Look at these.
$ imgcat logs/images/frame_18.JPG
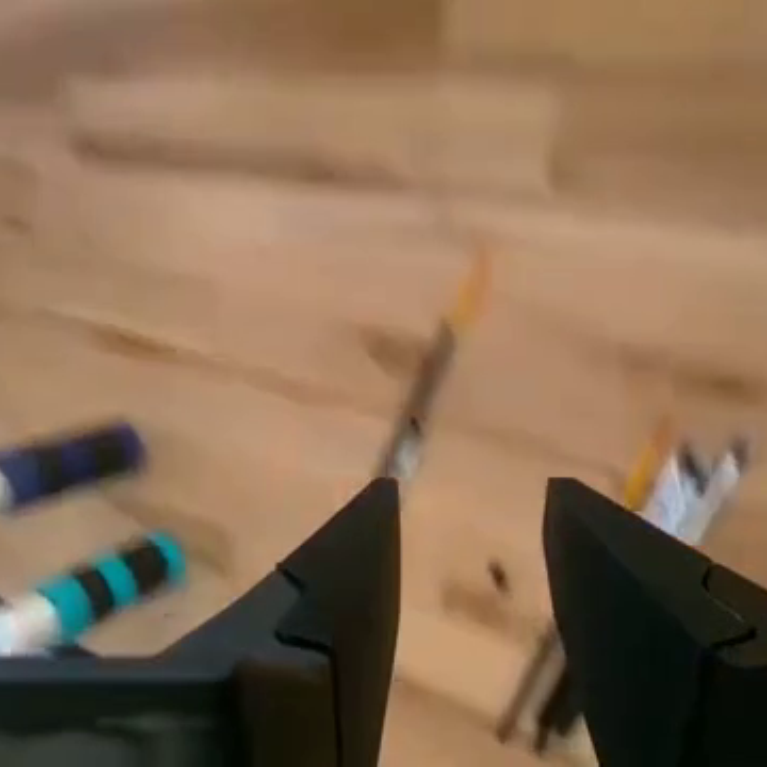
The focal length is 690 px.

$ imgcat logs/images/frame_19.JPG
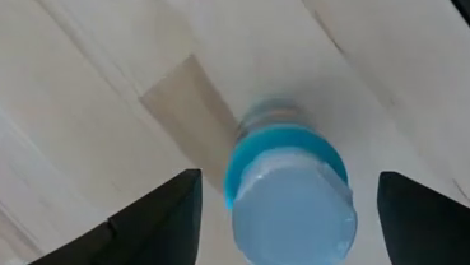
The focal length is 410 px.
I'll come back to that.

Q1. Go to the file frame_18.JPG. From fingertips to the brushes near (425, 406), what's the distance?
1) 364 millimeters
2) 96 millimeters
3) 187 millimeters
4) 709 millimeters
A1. 3) 187 millimeters

